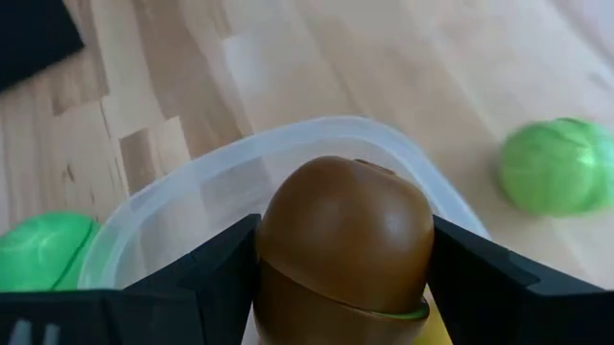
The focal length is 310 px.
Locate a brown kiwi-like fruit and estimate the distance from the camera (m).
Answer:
(341, 241), 0.079 m

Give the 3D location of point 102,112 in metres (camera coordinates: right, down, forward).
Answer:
(-0.151, -0.044, 0.222)

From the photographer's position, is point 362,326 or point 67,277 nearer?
point 362,326

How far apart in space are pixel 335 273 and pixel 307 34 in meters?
0.197

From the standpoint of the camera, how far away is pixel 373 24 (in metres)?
0.225

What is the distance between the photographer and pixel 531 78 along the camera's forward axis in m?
0.200

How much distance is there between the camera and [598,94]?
0.191m

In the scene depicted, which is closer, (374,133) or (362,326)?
(362,326)

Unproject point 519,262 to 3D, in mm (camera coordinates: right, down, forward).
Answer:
(46, 20, 69)

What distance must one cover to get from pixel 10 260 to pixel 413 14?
0.904ft

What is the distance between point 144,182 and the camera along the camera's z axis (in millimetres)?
200

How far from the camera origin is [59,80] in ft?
0.775

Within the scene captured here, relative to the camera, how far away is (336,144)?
0.197m

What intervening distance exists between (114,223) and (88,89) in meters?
0.118

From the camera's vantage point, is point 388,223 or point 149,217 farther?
point 149,217

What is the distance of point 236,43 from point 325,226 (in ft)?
0.646

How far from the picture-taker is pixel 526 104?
0.636 ft

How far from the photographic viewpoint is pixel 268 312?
0.086 metres
